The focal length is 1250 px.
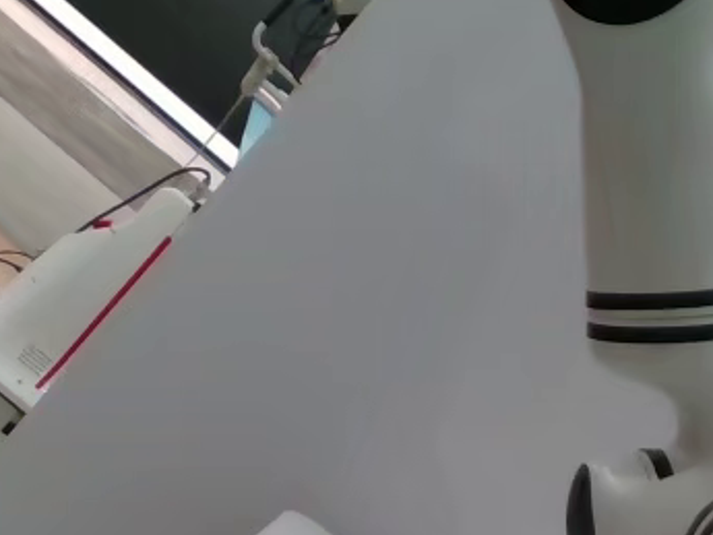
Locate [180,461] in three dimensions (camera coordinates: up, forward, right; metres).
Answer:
(-0.113, 0.735, -0.102)

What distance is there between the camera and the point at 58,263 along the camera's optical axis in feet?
5.792

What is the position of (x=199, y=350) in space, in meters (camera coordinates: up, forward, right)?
(-0.048, 0.733, -0.090)

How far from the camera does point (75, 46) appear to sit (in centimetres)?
364.3

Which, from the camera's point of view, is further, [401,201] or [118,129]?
[118,129]

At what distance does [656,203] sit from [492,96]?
12.55 inches

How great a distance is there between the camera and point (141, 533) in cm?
73.9

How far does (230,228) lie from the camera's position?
0.730 m

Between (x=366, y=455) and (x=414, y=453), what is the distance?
1.09 inches

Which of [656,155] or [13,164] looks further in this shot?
[13,164]

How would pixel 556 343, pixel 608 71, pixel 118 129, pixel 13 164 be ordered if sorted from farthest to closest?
pixel 118 129, pixel 13 164, pixel 556 343, pixel 608 71

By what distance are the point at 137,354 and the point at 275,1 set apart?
114.95 inches

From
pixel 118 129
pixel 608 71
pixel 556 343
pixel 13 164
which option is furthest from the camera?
pixel 118 129

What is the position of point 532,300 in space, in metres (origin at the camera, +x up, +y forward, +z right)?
(-0.018, 0.707, 0.100)

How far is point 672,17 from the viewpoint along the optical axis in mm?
368

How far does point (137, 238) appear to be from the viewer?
1746 millimetres

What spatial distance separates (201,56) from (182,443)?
295.0cm

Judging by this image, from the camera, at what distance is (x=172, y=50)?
3.598 metres

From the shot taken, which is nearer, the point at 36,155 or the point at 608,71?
the point at 608,71

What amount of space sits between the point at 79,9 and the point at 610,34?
11.202 feet

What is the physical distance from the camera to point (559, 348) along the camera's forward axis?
70.5 cm

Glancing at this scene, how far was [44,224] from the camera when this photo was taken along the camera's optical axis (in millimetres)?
2788

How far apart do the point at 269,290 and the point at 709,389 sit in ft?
1.171
